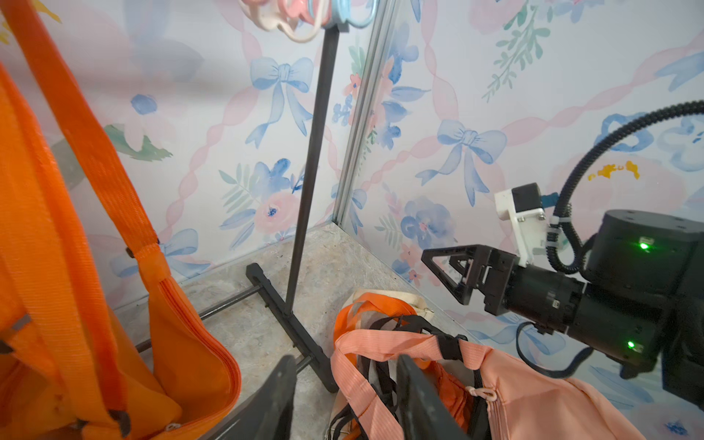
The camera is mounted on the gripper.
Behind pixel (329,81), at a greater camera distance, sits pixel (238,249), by 336 millimetres.
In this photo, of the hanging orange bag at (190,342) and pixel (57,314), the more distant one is the hanging orange bag at (190,342).
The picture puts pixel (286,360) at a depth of 88 millimetres.
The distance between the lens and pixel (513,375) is 354 millimetres.
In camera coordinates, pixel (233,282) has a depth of 551 millimetres.
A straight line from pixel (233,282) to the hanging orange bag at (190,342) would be 260 millimetres long.
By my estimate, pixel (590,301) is 234 millimetres from the camera.
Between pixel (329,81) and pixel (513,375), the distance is 449 millimetres.
